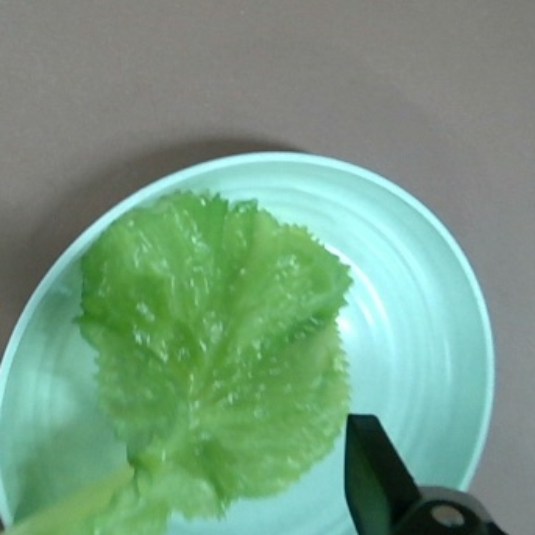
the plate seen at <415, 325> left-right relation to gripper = right
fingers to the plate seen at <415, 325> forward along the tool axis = 0.090 metres
